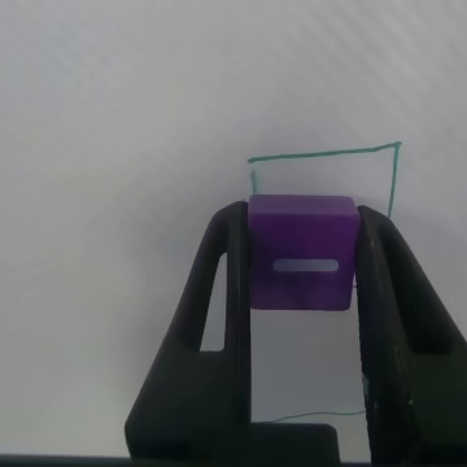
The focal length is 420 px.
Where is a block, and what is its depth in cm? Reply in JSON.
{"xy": [301, 251], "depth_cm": 11.7}
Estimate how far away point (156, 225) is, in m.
0.14
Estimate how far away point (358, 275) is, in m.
0.11
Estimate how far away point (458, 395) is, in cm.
7.1
